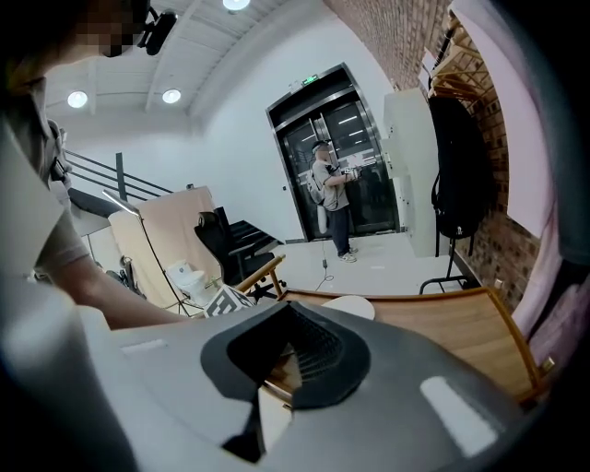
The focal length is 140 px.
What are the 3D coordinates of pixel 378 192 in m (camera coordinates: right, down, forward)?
(1.552, -0.753, 2.232)

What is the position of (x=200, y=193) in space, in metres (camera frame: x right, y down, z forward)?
(-1.725, -0.765, 2.286)

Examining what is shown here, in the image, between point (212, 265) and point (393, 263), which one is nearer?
point (393, 263)

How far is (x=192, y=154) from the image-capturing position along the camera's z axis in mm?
3631

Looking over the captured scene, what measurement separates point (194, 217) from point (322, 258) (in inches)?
92.54

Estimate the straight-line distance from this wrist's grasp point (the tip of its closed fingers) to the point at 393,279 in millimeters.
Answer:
1585

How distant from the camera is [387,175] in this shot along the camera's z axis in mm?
2048

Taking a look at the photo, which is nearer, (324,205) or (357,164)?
(324,205)

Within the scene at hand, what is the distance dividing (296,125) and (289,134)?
0.792 ft

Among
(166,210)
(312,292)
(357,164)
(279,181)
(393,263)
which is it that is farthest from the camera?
(279,181)

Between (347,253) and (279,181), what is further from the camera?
(279,181)

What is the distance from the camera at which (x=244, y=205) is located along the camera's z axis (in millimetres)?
3758

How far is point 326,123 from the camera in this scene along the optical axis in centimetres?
223.3

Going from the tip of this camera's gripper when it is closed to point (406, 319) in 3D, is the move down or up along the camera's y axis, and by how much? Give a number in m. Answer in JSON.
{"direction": "down", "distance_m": 0.140}

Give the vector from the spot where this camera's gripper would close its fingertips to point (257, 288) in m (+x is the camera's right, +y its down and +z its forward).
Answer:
(-0.381, 0.552, 1.362)

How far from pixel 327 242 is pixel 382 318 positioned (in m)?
2.62

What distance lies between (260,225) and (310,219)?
1.43 m

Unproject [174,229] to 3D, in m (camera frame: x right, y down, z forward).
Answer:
(-1.980, -0.080, 1.935)

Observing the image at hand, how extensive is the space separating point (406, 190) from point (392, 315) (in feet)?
6.05

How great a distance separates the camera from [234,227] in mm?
3830

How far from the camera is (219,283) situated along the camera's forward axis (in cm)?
224.4

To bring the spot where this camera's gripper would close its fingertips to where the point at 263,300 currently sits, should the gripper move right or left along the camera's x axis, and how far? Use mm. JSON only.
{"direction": "left", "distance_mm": 320}

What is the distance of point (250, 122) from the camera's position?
108.56 inches

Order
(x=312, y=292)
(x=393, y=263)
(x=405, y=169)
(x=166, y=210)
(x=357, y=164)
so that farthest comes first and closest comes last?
(x=357, y=164) → (x=166, y=210) → (x=393, y=263) → (x=405, y=169) → (x=312, y=292)

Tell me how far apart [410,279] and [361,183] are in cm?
186.3

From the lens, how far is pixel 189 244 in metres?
2.10

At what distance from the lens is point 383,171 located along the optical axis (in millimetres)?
2054
